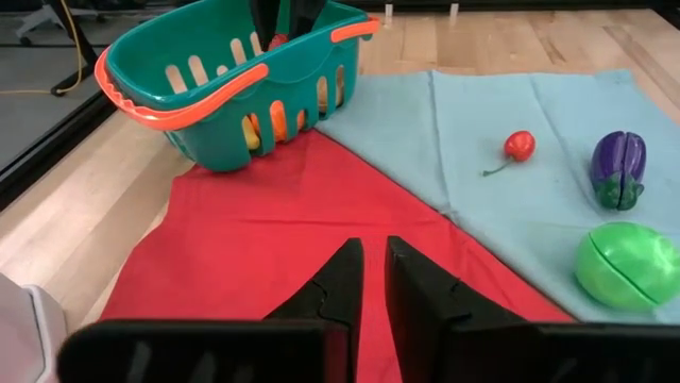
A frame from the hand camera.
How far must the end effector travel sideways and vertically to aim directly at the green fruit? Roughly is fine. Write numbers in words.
Right by fourteen centimetres, then down by four centimetres.

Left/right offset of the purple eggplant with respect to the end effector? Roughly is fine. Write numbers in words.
Right by twenty centimetres.

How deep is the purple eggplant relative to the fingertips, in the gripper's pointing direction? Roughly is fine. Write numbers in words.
Sixteen centimetres.

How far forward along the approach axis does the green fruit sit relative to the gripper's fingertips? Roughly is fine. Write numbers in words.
Seven centimetres.

